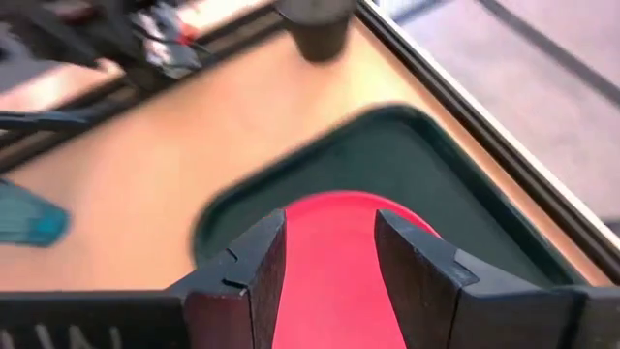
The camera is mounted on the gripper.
The plate @ column 329, row 253: less than 30in from camera?
1: Yes
2: No
1
What is the depth value of pixel column 308, row 332?
1: 13.8in
2: 9.3in
1
Camera-to-pixel column 108, row 169 range?
1: 37.0in
2: 11.1in
3: 20.3in
3
distance from camera to pixel column 555, row 204?
1: 20.5in
2: 7.3in
3: 10.3in
4: 14.6in
4
Measure pixel column 555, row 204 to the plate @ column 329, row 253, straight line.
1: 10.9in
2: 16.0in
3: 23.5in
1
Who's farther from the camera here, pixel column 29, row 213 or pixel column 421, row 327?
1: pixel column 421, row 327
2: pixel column 29, row 213
2
